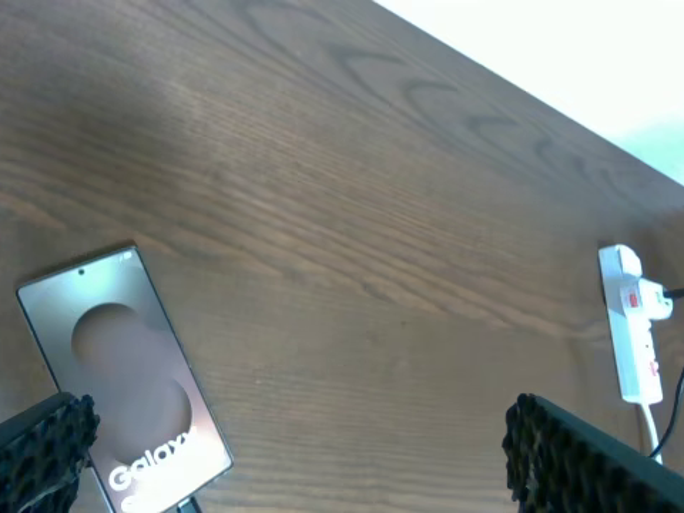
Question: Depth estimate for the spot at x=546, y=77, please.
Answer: around 65.8 cm

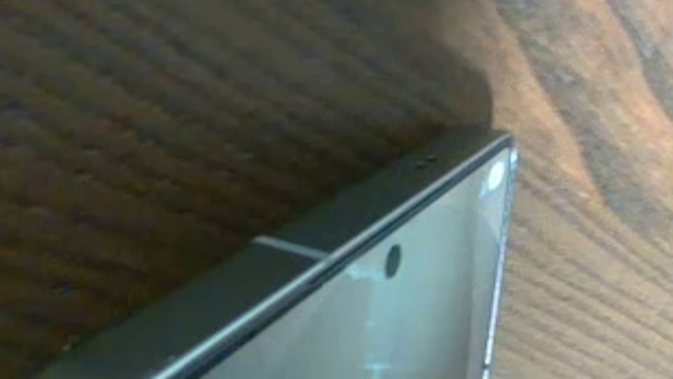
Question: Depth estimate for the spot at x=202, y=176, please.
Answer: around 8.2 cm

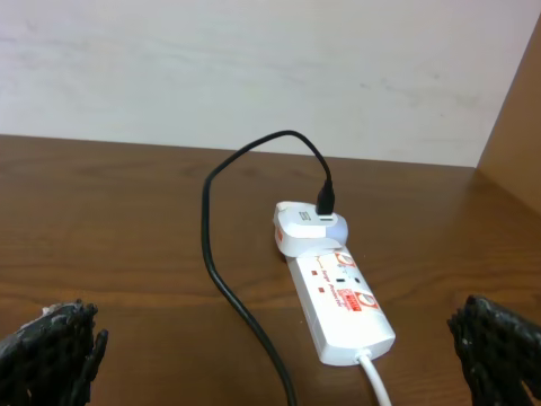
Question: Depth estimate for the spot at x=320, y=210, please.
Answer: around 37.2 cm

